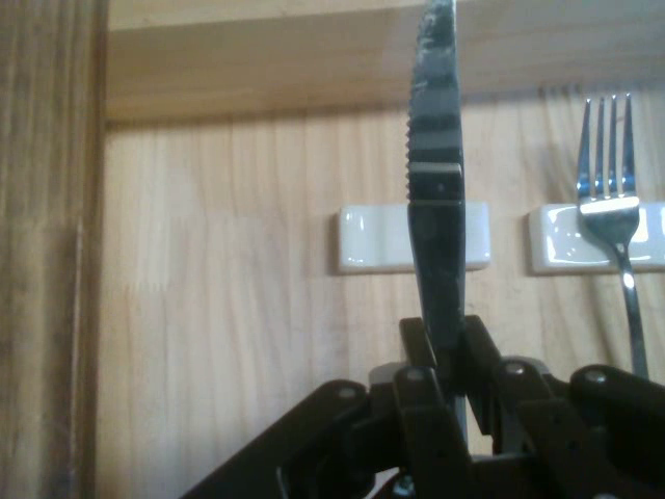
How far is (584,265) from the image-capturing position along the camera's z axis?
0.982 ft

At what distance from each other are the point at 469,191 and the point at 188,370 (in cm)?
16.8

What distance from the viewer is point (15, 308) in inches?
8.33

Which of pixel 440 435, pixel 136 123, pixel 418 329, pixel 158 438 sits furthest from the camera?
pixel 136 123

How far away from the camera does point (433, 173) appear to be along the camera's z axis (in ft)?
0.523

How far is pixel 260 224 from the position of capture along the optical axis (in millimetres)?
327

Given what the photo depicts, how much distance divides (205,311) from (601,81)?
0.235 m

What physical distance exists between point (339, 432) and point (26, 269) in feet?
0.467

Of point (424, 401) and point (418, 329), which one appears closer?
point (424, 401)

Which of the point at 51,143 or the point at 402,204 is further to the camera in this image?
the point at 402,204

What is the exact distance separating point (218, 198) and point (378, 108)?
98 mm

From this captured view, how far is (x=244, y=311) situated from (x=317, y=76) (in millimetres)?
121

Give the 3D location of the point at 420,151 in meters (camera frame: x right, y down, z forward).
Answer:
(0.022, -0.025, 0.159)

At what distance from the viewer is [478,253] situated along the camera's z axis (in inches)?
11.80

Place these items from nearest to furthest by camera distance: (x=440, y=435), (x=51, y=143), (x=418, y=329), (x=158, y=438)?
1. (x=440, y=435)
2. (x=418, y=329)
3. (x=51, y=143)
4. (x=158, y=438)

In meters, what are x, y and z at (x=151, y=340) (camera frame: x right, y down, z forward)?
(-0.091, 0.046, 0.317)

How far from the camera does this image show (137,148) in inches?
13.37

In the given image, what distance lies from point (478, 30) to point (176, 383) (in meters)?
0.218

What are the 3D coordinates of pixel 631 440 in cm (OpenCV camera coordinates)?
(6.0, 3.9, 12.9)

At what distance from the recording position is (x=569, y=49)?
11.69 inches

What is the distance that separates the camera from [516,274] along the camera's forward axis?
312mm

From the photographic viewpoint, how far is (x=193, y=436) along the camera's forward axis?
1.002ft

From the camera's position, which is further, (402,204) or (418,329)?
(402,204)
